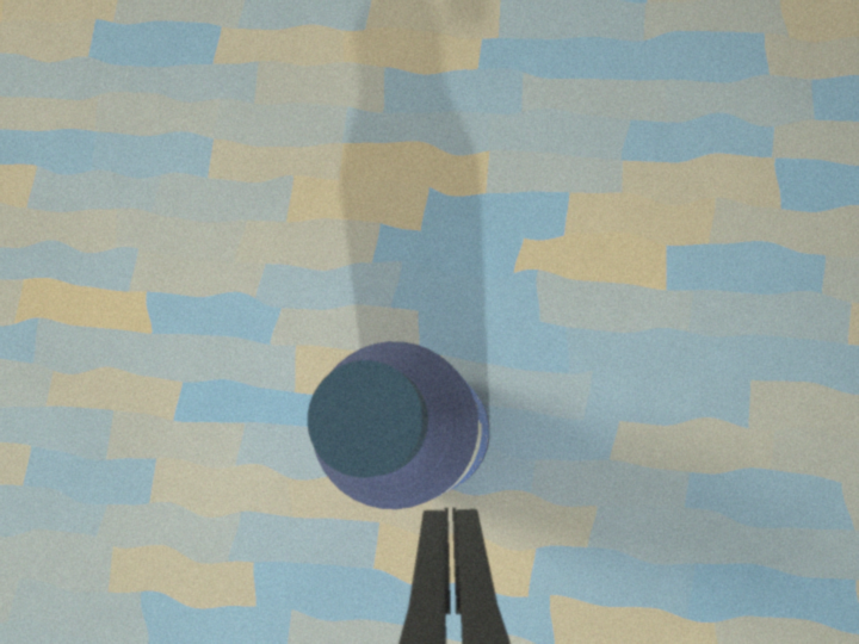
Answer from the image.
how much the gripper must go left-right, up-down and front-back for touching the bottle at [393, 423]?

Move the gripper 14 millimeters left, 9 millimeters up and 29 millimeters forward.

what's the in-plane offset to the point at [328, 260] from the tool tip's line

Move the gripper 53 millimeters left and 9 millimeters up.

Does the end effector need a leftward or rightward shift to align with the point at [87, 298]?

Easy: left.

